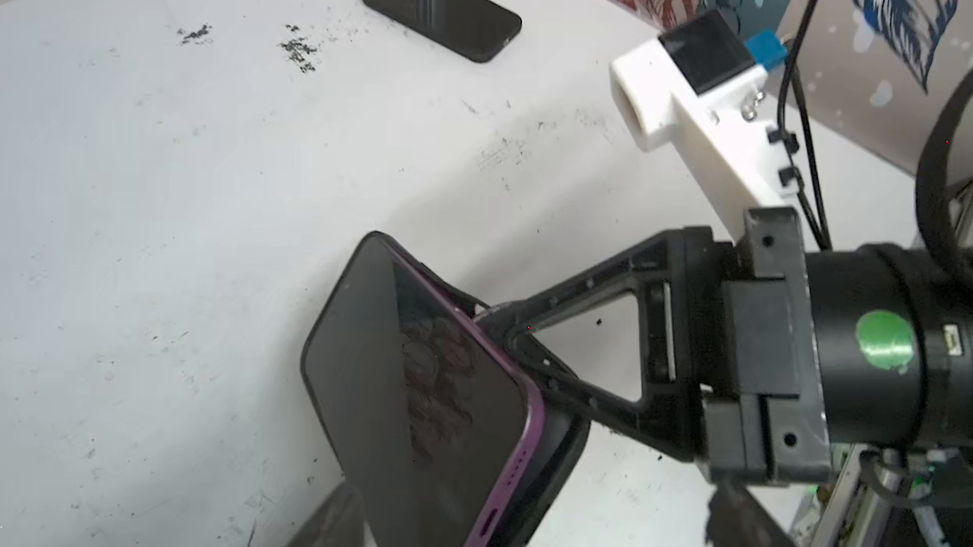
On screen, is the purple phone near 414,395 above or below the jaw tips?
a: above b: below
a
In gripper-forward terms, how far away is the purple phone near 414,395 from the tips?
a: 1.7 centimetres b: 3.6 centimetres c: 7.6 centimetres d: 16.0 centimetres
c
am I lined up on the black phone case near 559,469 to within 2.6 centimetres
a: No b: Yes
a
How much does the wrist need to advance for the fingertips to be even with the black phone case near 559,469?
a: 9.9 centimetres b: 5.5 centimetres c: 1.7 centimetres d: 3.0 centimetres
b
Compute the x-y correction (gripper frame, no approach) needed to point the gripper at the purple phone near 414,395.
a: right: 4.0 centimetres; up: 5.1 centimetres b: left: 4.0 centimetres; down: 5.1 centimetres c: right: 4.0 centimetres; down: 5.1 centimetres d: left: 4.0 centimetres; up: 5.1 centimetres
b
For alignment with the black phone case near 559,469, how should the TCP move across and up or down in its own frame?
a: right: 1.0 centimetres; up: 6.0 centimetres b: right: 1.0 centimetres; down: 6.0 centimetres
b
